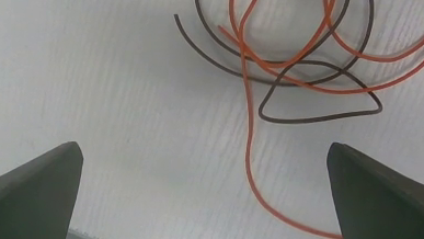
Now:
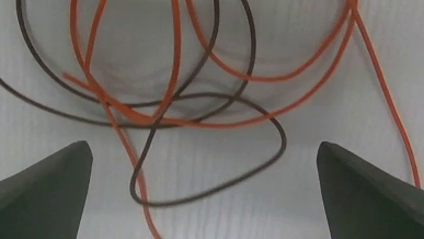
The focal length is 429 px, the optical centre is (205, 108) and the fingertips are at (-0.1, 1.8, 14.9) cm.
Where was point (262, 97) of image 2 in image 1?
[364, 74]
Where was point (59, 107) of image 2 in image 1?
[207, 53]
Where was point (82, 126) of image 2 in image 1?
[219, 71]
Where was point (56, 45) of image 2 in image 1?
[217, 5]
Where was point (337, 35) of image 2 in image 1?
out of view
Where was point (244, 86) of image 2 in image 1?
[354, 61]
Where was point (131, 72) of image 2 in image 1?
[267, 37]
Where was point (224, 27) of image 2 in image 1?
[348, 14]
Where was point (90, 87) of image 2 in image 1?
[237, 41]
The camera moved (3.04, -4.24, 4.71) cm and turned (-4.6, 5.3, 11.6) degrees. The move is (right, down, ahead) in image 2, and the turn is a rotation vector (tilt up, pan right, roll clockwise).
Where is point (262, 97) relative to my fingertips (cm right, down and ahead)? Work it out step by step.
In image 1: (364, 74)
Lens distortion: small
With the camera's turn undone = (364, 74) rotated by (4.6, -5.3, -11.6) degrees = (309, 14)
Parallax in y = 14 − 97 = -83 px
Pixels from centre = 14 − 108 = -94 px
Depth = (focal length × move down − pixels from centre × move ahead) / parallax = (429 × (-4.24) − (-94) × 4.71) / (-83) = (-1818.96 − (-442.74)) / (-83) = -1376.22 / (-83) = 16.6 cm
Right of the camera = (x − centre x) × depth / focal length = (262 − 205) × 16.6 / 429 = 2.2 cm
Down from the camera = (y − centre y) × depth / focal length = (97 − 108) × 16.6 / 429 = -0.4 cm
From the fingertips = (right, down, depth) − fingertips = (2.2, -0.4, 16.6) − (-0.1, 1.8, 14.9) = (2.3, -2.2, 1.7) cm
Would the fingertips close on that exact spot? no
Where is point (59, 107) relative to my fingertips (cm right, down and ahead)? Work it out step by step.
In image 1: (207, 53)
Lens distortion: small
With the camera's turn undone = (207, 53) rotated by (4.6, -5.3, -11.6) degrees = (152, 22)
Parallax in x = 152 − 59 = 93 px
Pixels from centre = 152 − 205 = -53 px
Depth = (focal length × move right − pixels from centre × move ahead) / parallax = (429 × 3.04 − (-53) × 4.71) / 93 = (1304.16 − (-249.63)) / 93 = 1553.79 / 93 = 16.7 cm
Right of the camera = (x − centre x) × depth / focal length = (59 − 205) × 16.7 / 429 = -5.7 cm
Down from the camera = (y − centre y) × depth / focal length = (107 − 108) × 16.7 / 429 = 0.0 cm
From the fingertips = (right, down, depth) − fingertips = (-5.7, 0.0, 16.7) − (-0.1, 1.8, 14.9) = (-5.6, -1.8, 1.8) cm
Would the fingertips close on that exact spot? no
